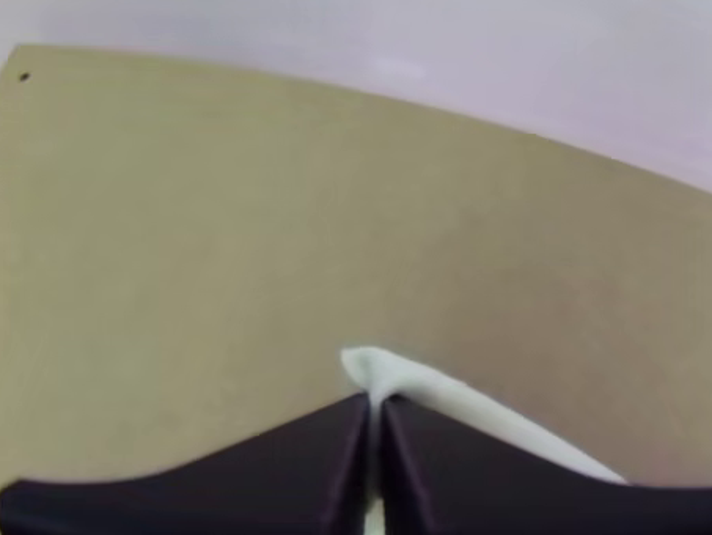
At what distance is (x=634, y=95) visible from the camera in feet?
1.086

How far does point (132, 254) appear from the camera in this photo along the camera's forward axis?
0.255 m

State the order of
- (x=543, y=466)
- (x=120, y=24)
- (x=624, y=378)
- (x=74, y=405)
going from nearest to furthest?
(x=543, y=466) < (x=74, y=405) < (x=624, y=378) < (x=120, y=24)

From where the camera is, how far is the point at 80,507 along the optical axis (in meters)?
0.040

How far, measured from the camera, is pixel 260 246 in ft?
0.861

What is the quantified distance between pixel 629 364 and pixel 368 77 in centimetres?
25.9

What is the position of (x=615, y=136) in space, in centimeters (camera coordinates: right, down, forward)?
(19.7, -10.0, 37.1)

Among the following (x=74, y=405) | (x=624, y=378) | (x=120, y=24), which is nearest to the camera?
(x=74, y=405)

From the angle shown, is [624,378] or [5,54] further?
[5,54]

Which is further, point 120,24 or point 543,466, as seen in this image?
point 120,24

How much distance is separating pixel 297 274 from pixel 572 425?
15.5cm

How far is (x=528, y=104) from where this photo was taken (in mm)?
367

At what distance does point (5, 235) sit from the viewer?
25.2 cm

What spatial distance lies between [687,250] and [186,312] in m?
0.284

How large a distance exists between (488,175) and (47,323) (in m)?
0.243

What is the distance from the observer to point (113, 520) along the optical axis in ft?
0.129

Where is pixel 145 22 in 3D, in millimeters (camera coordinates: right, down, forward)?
(-154, -177, 344)

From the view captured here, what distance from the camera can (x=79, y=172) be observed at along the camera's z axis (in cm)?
26.7

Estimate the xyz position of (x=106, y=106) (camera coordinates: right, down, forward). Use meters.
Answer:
(-0.145, -0.093, 0.282)

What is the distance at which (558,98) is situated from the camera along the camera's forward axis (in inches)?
13.95

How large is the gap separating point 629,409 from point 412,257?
0.459ft

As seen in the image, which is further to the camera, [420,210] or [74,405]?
[420,210]

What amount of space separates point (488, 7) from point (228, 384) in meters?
0.259
